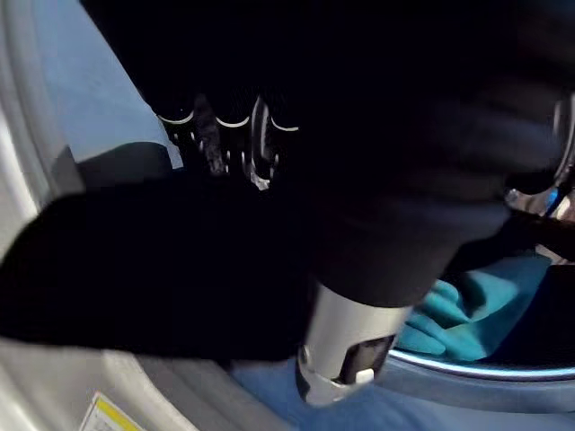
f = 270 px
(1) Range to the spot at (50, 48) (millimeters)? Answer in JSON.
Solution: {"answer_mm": 81}
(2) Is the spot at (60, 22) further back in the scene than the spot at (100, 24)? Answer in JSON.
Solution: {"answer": true}
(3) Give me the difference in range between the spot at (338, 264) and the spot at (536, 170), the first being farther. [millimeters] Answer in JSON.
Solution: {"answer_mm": 24}
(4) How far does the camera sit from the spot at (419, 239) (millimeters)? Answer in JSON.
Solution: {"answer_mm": 74}
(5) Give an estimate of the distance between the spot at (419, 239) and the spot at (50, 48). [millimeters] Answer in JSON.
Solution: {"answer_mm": 120}
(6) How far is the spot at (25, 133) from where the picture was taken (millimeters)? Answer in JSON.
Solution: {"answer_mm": 138}
